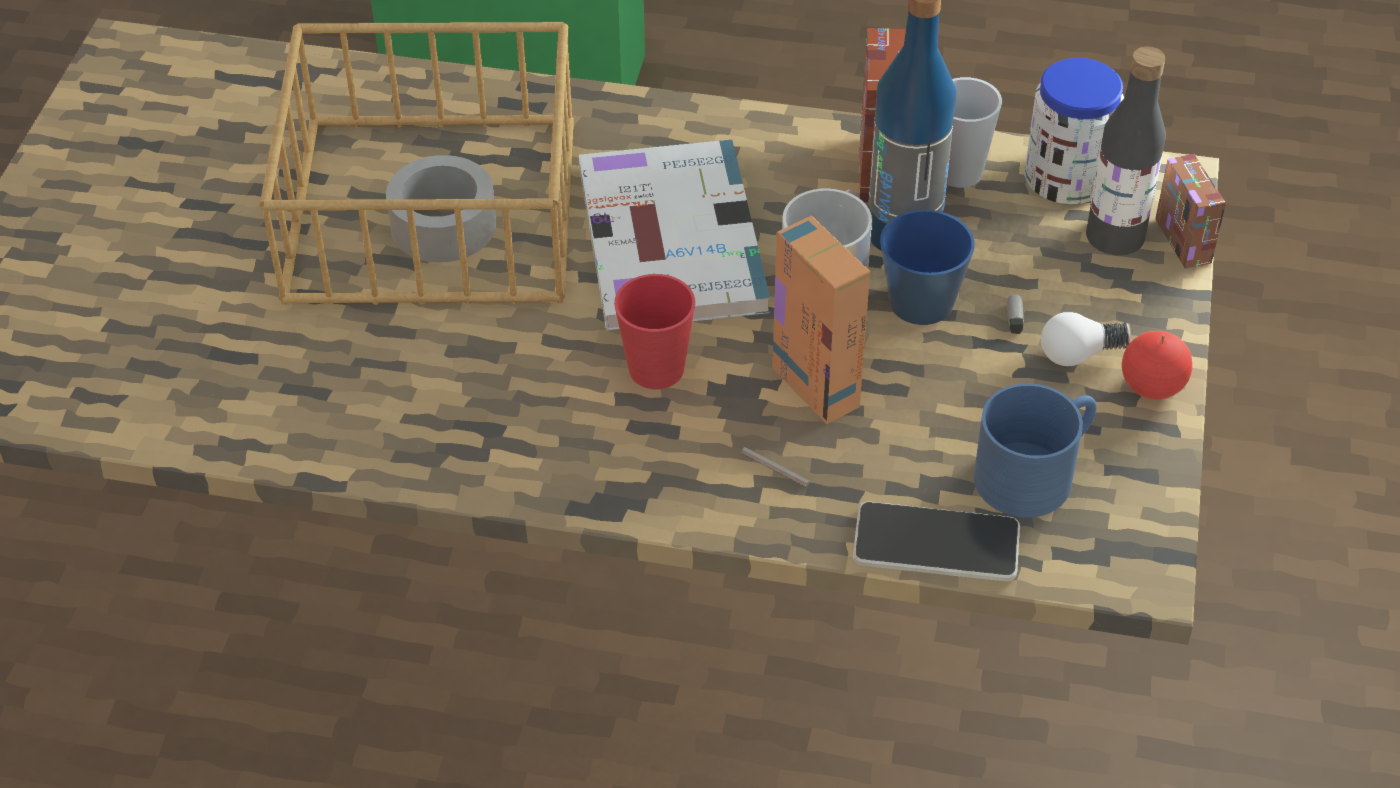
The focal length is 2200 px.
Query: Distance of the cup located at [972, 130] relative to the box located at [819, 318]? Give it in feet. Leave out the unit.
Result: 1.1
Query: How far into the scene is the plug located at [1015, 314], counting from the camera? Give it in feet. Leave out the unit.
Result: 7.0
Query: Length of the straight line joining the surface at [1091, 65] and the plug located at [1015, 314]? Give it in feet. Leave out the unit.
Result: 0.9
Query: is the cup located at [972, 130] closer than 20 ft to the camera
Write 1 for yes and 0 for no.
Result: 1
